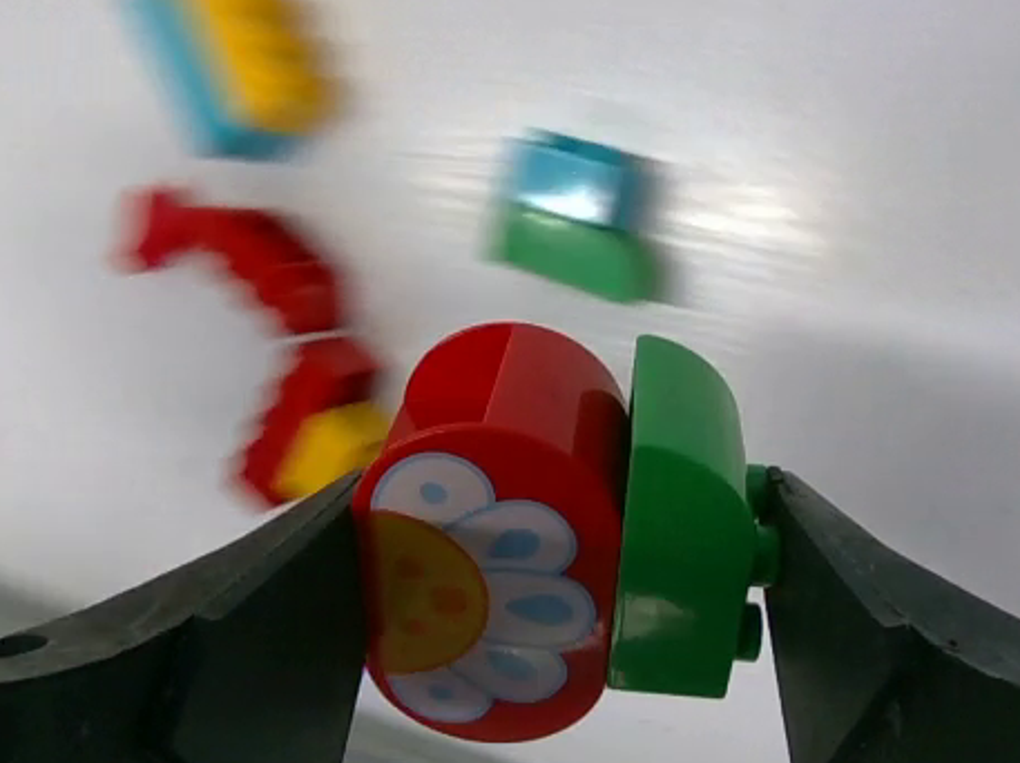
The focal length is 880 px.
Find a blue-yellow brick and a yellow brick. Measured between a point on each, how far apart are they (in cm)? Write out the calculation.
Blue-yellow brick: at (251, 23), depth: about 30.3 cm
Yellow brick: at (333, 442), depth: about 30.9 cm
Gap across the image: about 14.9 cm
Depth gap = 30.9 - 30.3 = 0.6 cm
Total distance = sqrt(gap across the image^2 + depth gap^2) = sqrt(14.9^2 + 0.6^2) = 14.9 cm
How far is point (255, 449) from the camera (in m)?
0.323
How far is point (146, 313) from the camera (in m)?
0.380
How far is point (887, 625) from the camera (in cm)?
8.2
